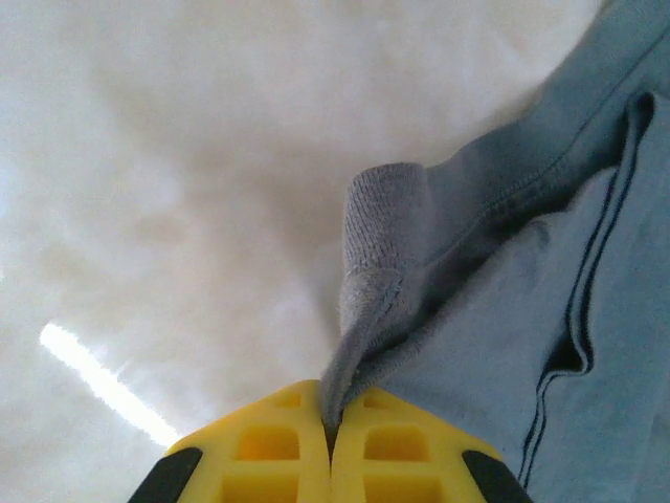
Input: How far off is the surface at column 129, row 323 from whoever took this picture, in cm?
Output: I'd estimate 12.3 centimetres.
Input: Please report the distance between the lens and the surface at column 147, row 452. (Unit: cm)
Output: Roughly 13.8 centimetres from the viewpoint.
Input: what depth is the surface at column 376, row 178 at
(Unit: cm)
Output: Depth: 13.0 centimetres.
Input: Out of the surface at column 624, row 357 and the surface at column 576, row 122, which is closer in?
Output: I'd say the surface at column 576, row 122.
